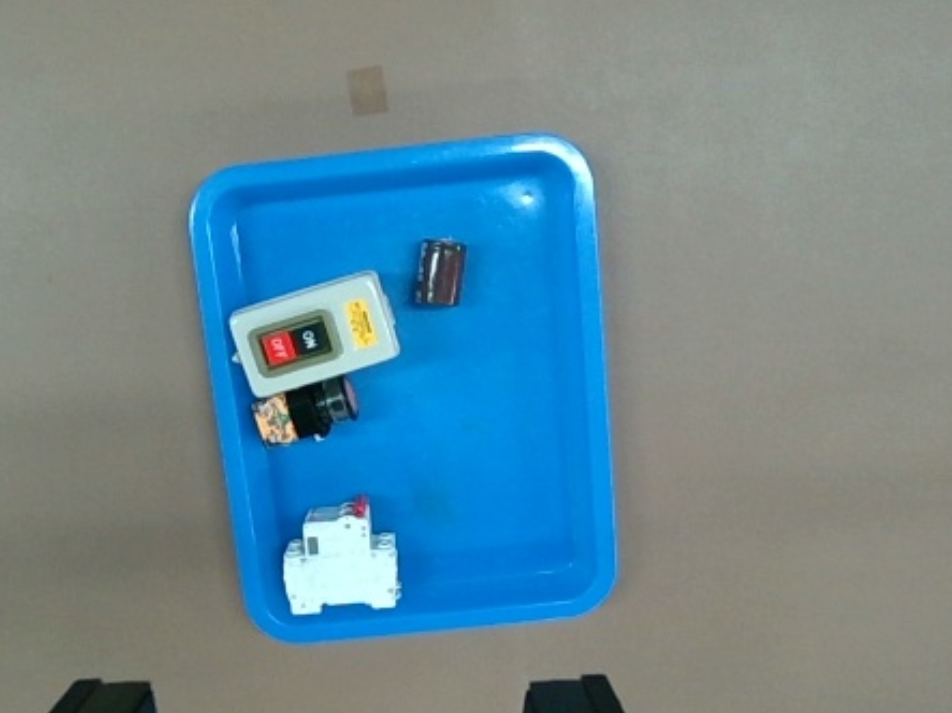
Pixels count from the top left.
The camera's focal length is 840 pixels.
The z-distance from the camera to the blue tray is 0.596 metres.
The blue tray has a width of 0.262 metres.
